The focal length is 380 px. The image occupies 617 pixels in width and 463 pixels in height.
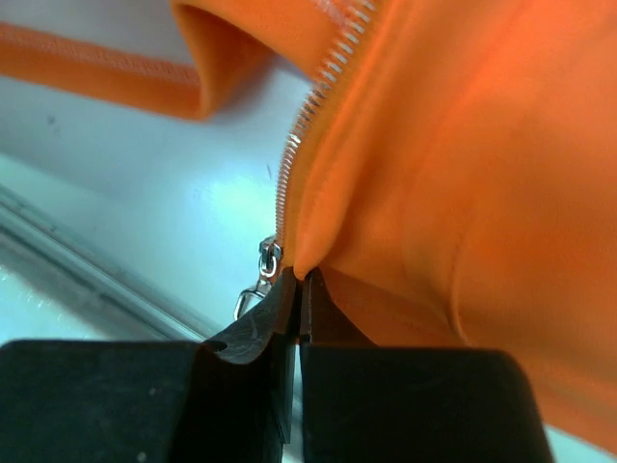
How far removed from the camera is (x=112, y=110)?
15.8 centimetres

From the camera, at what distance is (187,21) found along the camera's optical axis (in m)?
0.129

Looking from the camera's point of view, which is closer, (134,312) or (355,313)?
(355,313)

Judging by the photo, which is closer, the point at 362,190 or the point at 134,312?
the point at 362,190

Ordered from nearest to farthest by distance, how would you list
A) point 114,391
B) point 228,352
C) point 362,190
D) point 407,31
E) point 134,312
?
1. point 114,391
2. point 228,352
3. point 407,31
4. point 362,190
5. point 134,312

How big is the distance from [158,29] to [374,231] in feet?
0.368

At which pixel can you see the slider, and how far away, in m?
(268, 258), 0.152 m

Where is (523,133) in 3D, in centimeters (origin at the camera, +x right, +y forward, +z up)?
(6.4, 11.7, 3.0)

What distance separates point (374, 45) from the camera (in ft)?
0.371

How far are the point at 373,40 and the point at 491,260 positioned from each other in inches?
3.16

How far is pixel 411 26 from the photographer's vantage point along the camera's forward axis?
0.109 m

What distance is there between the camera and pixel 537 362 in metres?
0.130

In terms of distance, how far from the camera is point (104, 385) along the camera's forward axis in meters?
0.031

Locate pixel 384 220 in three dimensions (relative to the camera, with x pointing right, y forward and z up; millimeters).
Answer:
(24, 134, 3)

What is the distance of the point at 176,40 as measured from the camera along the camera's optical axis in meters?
0.142

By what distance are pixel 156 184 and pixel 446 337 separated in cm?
13.3

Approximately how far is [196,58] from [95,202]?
3.34 inches

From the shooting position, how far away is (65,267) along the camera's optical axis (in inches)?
7.42
